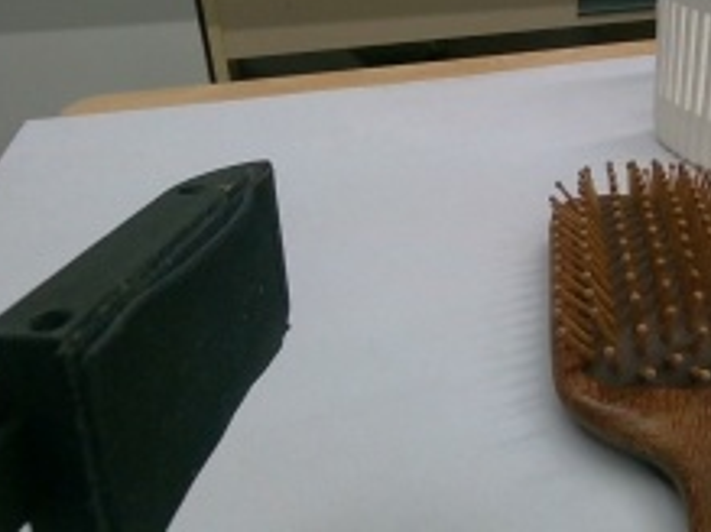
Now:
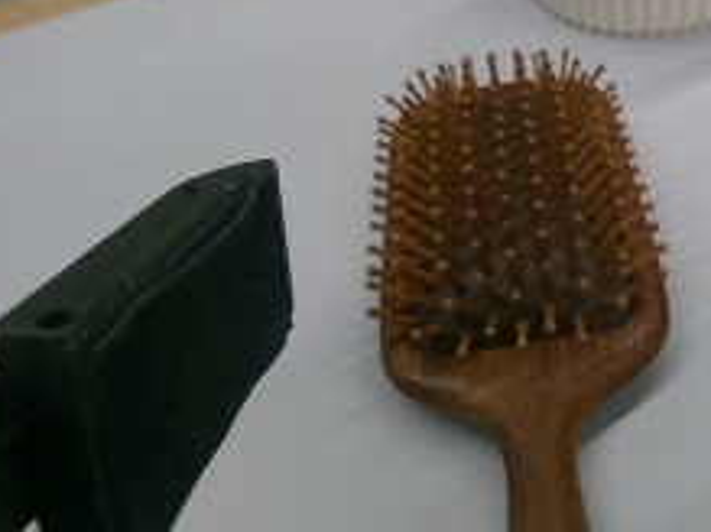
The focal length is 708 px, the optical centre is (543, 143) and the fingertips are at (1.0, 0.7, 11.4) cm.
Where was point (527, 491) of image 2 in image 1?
out of view
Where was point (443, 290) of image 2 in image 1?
[610, 334]
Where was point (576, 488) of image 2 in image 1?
out of view
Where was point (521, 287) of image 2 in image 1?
[689, 337]
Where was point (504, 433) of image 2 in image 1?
[683, 457]
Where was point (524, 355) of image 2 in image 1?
[696, 397]
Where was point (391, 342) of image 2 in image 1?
[566, 370]
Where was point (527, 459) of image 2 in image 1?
[708, 480]
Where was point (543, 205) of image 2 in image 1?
[699, 274]
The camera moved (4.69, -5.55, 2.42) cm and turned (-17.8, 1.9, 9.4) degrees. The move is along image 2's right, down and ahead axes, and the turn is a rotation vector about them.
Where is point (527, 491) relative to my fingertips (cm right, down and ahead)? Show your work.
Same point in image 1: out of view, so can't triangulate
Depth by eye ≈ 16.1 cm
Right of the camera = (x - centre x) × depth / focal length = (527 - 543) × 16.1 / 708 = -0.4 cm
Down from the camera = (y - centre y) × depth / focal length = (491 - 143) × 16.1 / 708 = 7.9 cm
From the fingertips = (right, down, depth) - fingertips = (-0.4, 7.9, 16.1) - (1.0, 0.7, 11.4) = (-1.4, 7.2, 4.7) cm
Is that point where the fingertips would close? no
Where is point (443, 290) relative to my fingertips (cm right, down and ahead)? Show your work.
Same point in image 1: (610, 334)
Lens distortion: small
Corrected for the turn = (610, 334) rotated by (17.8, -1.9, -9.4) degrees = (596, 99)
Shift in y = 99 - 290 = -191 px
Pixels from centre = 99 - 143 = -44 px
Depth = (focal length × move down - pixels from centre × move ahead) / shift = (708 × (-5.55) - (-44) × 2.42) / (-191) = (-3929.4 - (-106.48)) / (-191) = -3822.92 / (-191) = 20.0 cm
Right of the camera = (x - centre x) × depth / focal length = (443 - 543) × 20.0 / 708 = -2.8 cm
Down from the camera = (y - centre y) × depth / focal length = (290 - 143) × 20.0 / 708 = 4.2 cm
From the fingertips = (right, down, depth) - fingertips = (-2.8, 4.2, 20.0) - (1.0, 0.7, 11.4) = (-3.8, 3.5, 8.6) cm
Is that point where the fingertips would close? no
